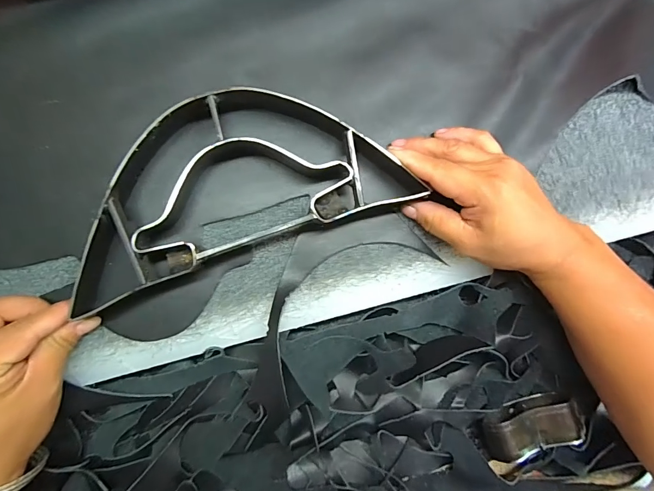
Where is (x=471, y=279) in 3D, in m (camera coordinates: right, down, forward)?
(0.122, 0.028, 0.320)

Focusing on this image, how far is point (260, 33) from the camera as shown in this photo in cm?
30.2

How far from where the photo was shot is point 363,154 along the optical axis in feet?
1.027

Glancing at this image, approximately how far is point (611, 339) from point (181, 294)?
0.310 m

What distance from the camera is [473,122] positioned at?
325mm

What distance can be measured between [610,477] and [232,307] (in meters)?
0.343

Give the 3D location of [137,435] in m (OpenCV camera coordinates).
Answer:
(-0.153, 0.154, 0.308)

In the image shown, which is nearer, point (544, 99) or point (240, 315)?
point (240, 315)

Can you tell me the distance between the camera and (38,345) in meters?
0.254

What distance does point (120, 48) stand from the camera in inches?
11.42

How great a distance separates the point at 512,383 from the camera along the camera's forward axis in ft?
1.080

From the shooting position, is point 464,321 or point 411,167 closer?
point 411,167

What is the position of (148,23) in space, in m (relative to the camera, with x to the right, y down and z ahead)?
(-0.137, -0.171, 0.293)

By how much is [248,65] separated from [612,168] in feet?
1.085

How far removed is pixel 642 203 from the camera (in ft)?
1.128

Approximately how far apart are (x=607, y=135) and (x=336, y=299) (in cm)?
28.8

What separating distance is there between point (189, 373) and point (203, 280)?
0.254ft

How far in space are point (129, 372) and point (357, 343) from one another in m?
0.177

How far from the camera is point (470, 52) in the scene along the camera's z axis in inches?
12.85

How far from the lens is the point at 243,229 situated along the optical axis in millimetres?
305
